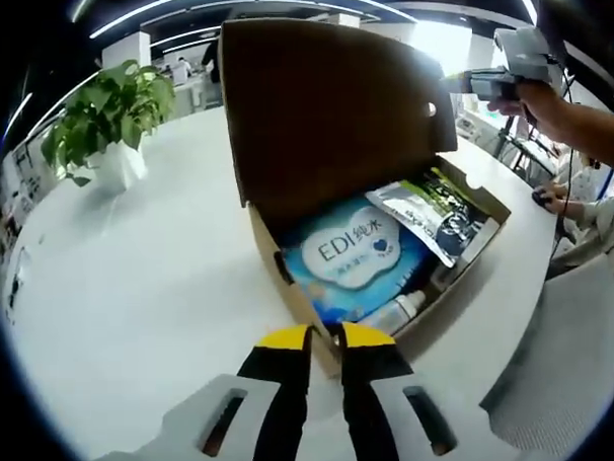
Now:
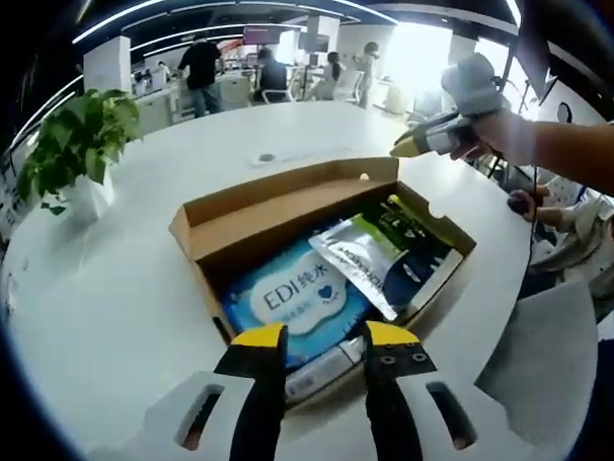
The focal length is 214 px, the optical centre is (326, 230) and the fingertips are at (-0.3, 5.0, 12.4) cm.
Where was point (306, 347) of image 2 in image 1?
[361, 301]
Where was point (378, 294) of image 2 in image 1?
[433, 244]
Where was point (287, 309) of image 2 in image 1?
[342, 261]
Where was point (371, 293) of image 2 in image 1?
[428, 242]
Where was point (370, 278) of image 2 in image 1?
[424, 230]
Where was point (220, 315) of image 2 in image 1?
[280, 252]
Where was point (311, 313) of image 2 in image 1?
[366, 266]
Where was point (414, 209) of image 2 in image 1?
[454, 180]
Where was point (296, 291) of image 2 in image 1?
[351, 243]
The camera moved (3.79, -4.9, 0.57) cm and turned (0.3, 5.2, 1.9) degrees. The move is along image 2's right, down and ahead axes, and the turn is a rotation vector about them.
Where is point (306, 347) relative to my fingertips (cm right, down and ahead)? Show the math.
In image 1: (361, 301)
Lens distortion: too large to triangulate
Estimated depth ≈ 19.0 cm
Right of the camera ≈ -2.0 cm
Down from the camera ≈ 11.6 cm
From the fingertips = (right, down, depth) − fingertips = (-2.0, 11.6, 19.0) − (-0.3, 5.0, 12.4) = (-1.7, 6.6, 6.6) cm
Between the fingers? no
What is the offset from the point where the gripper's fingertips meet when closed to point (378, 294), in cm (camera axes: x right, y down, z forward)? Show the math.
In image 1: (433, 244)
Lens distortion: small
Without the rotation = (433, 244) rotated by (-0.3, -5.2, -1.9) degrees = (410, 241)
Shift in y = 241 − 294 = -53 px
Pixels from centre = 241 − 230 = 11 px
Depth = (focal length × move down − pixels from centre × move ahead) / shift = (214 × (-4.9) − 11 × 0.57) / (-53) = (-1048.6 − 6.27) / (-53) = -1054.87 / (-53) = 19.9 cm
Right of the camera ≈ 5.1 cm
Down from the camera ≈ 6.3 cm
From the fingertips = (right, down, depth) − fingertips = (5.1, 6.3, 19.9) − (-0.3, 5.0, 12.4) = (5.4, 1.3, 7.5) cm
Between the fingers? no
